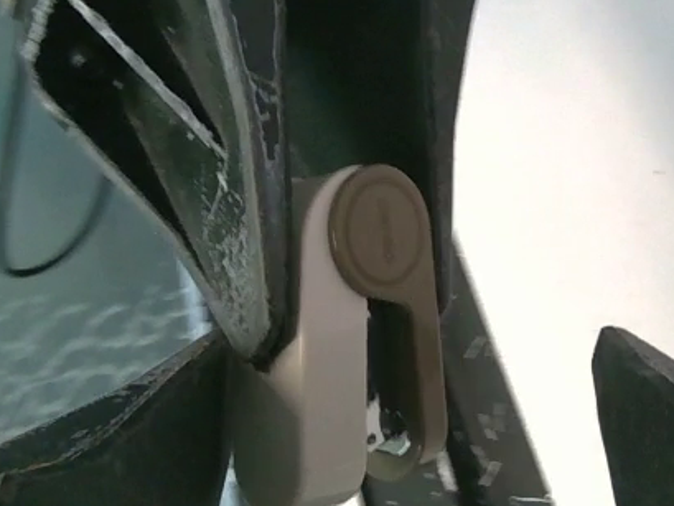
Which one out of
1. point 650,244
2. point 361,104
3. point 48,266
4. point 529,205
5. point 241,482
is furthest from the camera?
point 48,266

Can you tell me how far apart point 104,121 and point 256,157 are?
0.04 m

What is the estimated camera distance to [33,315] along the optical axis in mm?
523

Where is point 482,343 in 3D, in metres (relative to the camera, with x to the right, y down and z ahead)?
(0.071, 0.044, 0.341)

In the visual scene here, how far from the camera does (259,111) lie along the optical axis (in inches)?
4.81

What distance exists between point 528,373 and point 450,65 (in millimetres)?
195

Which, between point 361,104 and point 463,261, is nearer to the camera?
point 361,104

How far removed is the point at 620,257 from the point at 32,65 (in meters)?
0.24

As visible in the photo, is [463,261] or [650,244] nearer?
[650,244]

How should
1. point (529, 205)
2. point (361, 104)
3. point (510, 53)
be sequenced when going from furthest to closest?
point (510, 53)
point (529, 205)
point (361, 104)

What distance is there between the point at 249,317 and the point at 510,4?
1.009ft

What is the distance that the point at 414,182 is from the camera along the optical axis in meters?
0.15

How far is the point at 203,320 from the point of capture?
42.6cm

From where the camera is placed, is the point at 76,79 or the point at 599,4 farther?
the point at 599,4

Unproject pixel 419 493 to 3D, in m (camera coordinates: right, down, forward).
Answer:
(0.038, 0.109, 0.318)

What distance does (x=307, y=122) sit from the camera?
0.578 feet

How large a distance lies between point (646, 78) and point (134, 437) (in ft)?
0.98

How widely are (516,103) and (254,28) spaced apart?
259 millimetres

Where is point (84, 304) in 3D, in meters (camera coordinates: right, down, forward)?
(-0.165, 0.034, 0.494)

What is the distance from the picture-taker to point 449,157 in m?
0.15

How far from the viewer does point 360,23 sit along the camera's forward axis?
0.16 metres

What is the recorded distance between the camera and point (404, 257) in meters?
0.14

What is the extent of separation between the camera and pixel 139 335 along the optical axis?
1.489ft
